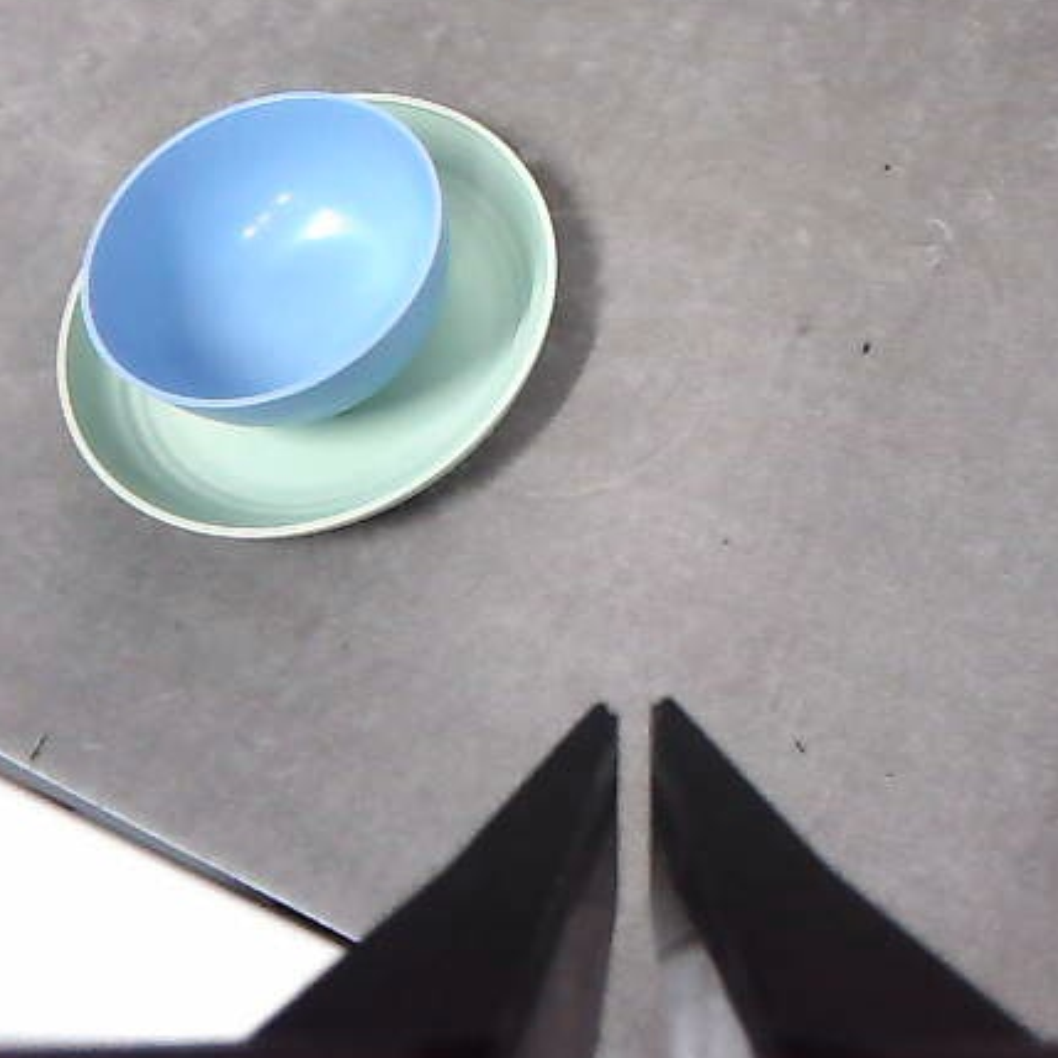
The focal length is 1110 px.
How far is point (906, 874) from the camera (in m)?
0.34
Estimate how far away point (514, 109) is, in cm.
48.5
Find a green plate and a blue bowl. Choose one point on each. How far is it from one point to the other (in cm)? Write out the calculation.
Green plate: at (200, 474), depth ~ 43.2 cm
Blue bowl: at (267, 260), depth ~ 45.1 cm
Offset in the image plane ~ 8.9 cm
Depth offset = 45.1 - 43.2 = 1.9 cm
Total distance = sqrt(offset in the image plane**2 + depth offset**2) = sqrt(8.9**2 + 1.9**2) = 9.1 cm
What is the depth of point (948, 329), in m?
0.41
